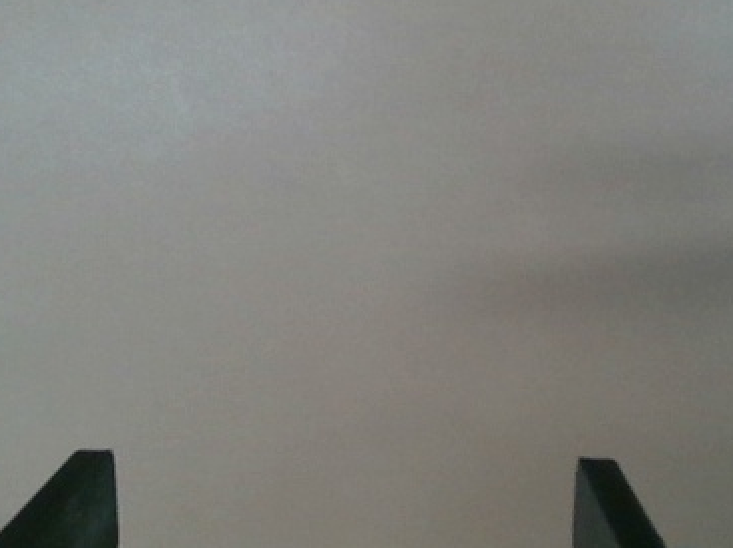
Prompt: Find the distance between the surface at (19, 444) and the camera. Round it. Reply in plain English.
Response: Measured from the camera, the surface at (19, 444) is 65 cm away.

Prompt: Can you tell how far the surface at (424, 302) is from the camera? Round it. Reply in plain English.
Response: The distance between the lens and the surface at (424, 302) is 60 cm.

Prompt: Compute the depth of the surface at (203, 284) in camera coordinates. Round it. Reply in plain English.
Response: The depth of the surface at (203, 284) is 61 cm.

